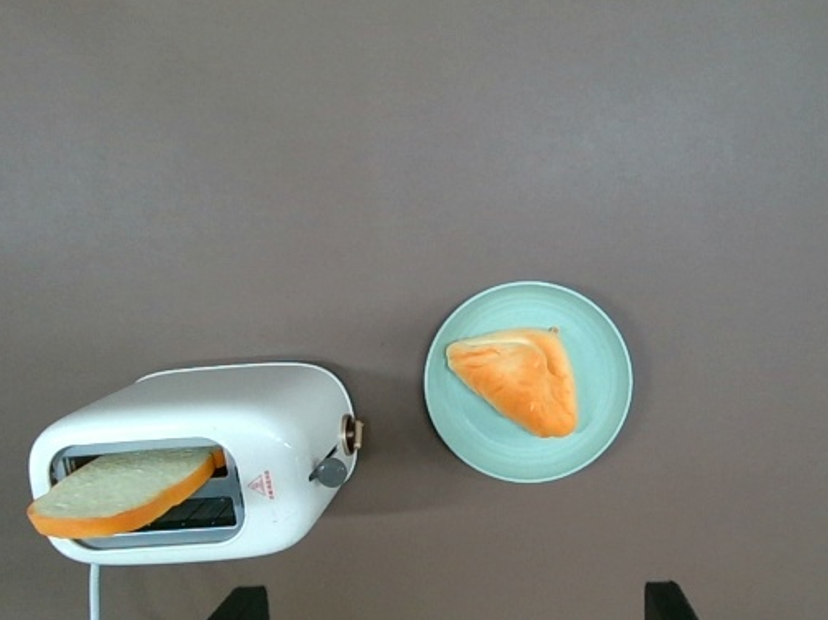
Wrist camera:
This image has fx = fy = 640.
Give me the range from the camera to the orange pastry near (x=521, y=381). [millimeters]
589

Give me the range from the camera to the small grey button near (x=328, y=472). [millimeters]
507

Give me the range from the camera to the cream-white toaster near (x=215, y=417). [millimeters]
486

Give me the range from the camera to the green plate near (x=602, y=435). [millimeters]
629

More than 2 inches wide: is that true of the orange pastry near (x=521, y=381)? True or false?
true

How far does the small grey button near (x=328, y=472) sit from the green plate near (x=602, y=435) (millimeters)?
267

